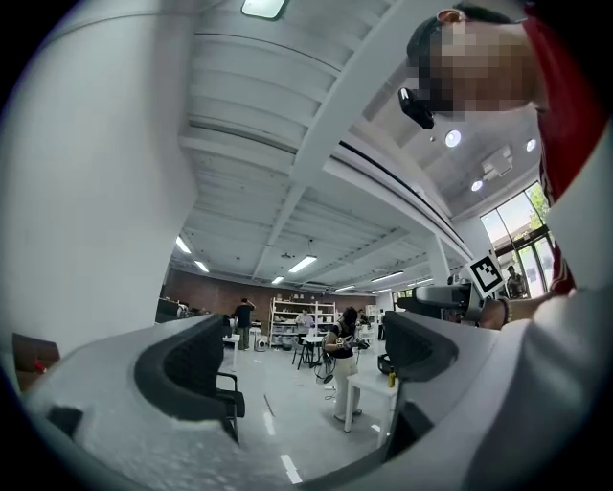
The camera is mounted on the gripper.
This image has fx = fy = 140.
Estimate the distance between the camera and the spot at (306, 346). Report lengths in m. A rough figure will do. Format: JSON
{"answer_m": 3.5}
How far is the spot at (319, 120) from the spot at (399, 199)? Report lengths in m. A rough figure will do. Format: JSON
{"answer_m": 1.5}
Guess how far the spot at (399, 199) is from the lens. Report lengths in m. A rough figure will do. Format: JSON
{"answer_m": 1.7}
